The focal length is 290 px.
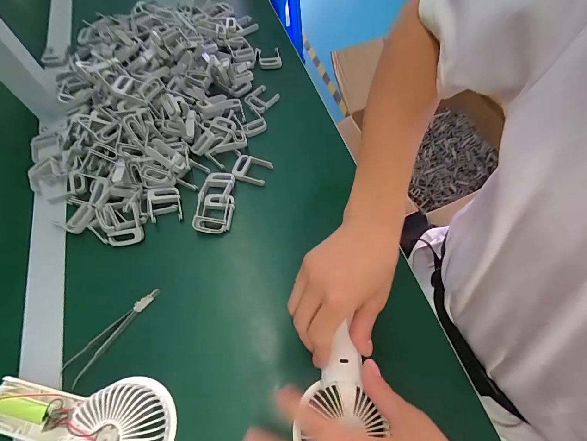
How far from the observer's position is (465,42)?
0.233 metres

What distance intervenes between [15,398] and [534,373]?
0.474m

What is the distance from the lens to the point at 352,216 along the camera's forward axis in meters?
0.300

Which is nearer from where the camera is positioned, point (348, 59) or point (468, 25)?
point (468, 25)

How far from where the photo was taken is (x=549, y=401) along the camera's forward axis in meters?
0.259

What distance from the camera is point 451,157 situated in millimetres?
1315

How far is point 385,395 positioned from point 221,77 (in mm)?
504

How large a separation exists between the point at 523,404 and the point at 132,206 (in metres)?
0.473

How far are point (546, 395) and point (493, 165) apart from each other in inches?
48.21

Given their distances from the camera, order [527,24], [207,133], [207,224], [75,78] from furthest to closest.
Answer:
[75,78]
[207,133]
[207,224]
[527,24]

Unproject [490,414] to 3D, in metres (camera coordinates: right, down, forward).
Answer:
(0.228, 0.224, 0.335)

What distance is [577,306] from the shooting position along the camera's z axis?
204mm

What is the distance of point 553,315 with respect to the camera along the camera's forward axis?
222mm

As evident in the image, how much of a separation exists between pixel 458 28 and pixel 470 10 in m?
0.013

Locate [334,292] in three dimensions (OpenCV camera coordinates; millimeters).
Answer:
(35, 61, 246)

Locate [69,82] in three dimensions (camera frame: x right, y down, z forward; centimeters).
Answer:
(-36.5, -22.4, 47.2)

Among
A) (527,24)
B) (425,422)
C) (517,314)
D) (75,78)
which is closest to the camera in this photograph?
(527,24)

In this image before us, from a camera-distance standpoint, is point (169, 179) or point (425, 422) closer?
point (425, 422)

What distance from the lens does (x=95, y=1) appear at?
0.890 m

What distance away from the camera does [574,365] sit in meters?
0.221

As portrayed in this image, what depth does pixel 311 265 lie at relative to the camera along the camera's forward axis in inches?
10.96

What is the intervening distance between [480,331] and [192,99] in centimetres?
48.0

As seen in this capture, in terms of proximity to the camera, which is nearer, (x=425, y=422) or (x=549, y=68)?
(x=549, y=68)
